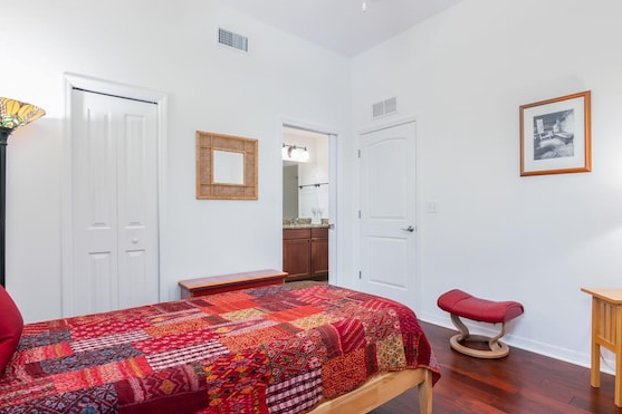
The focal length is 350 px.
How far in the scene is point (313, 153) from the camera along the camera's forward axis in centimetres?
638

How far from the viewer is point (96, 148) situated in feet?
9.04

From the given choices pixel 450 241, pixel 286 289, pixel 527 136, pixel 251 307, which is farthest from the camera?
pixel 450 241

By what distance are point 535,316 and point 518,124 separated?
1.57m

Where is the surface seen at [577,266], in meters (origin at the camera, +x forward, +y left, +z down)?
(2.46, -1.97, 0.44)

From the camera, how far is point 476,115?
10.2ft

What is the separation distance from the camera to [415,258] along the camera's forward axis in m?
3.58

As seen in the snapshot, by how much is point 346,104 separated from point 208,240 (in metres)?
2.36

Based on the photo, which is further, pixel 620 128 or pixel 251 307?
pixel 620 128

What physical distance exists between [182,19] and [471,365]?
3.65 metres

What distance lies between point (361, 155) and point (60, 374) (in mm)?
3607

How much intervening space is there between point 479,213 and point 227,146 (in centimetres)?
241

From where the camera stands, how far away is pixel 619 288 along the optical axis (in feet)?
7.36

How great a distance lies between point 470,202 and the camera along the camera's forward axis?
314 cm

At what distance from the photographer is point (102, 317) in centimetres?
172

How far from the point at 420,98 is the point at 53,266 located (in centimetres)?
348

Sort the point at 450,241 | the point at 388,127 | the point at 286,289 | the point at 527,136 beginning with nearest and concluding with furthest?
the point at 286,289 → the point at 527,136 → the point at 450,241 → the point at 388,127

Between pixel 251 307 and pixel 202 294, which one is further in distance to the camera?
pixel 202 294

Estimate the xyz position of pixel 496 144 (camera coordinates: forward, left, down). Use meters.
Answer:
(2.97, -1.61, -0.54)

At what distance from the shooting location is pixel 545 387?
210cm

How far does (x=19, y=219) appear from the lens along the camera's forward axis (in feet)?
8.03

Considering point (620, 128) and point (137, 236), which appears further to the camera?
point (137, 236)

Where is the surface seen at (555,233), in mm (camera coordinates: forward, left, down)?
(2586, -1882, 207)
